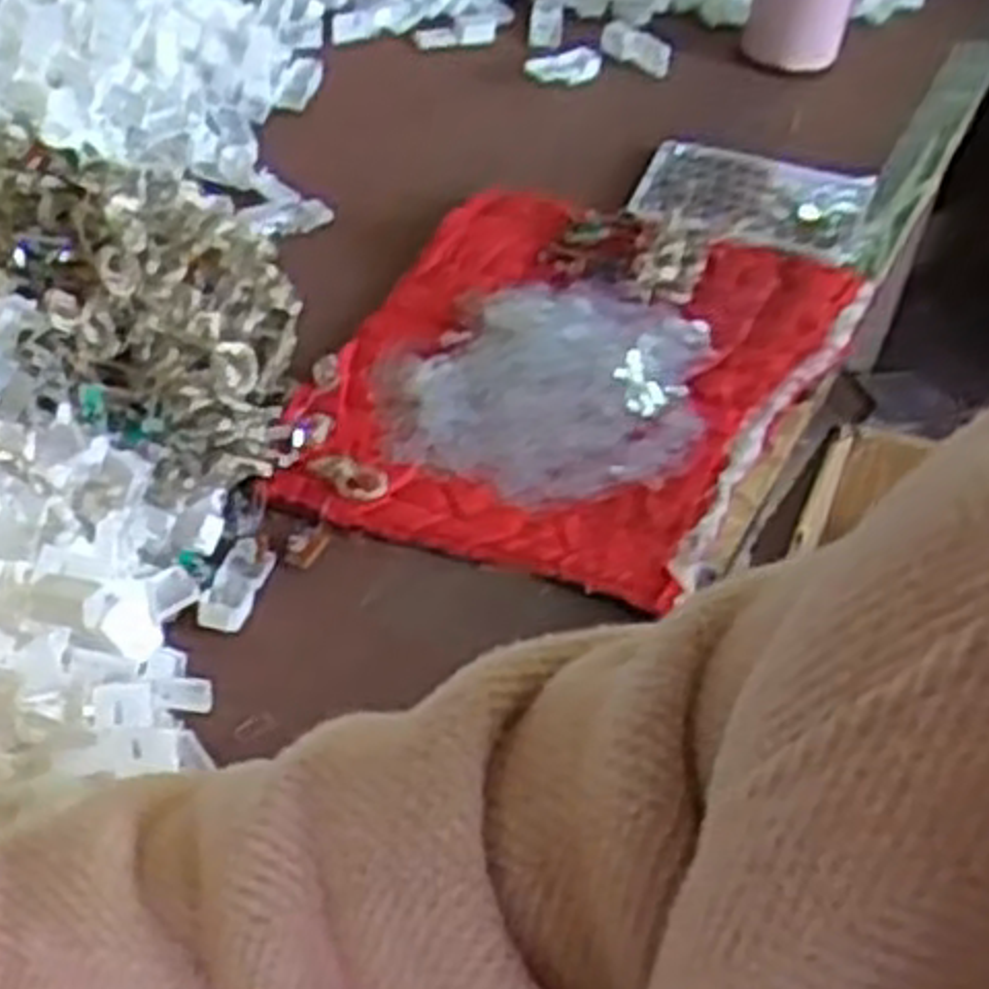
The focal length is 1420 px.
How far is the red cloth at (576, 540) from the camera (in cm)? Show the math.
Opposite edges: (266, 499), (861, 278)
Real size ≈ 32.1 cm
Size in pixels = √((861 − 266)² + (499 − 278)²) = 635 px
Distance = focal length × real size ÷ size in pixels = 1420 × 32.1 ÷ 635 = 71.8 cm
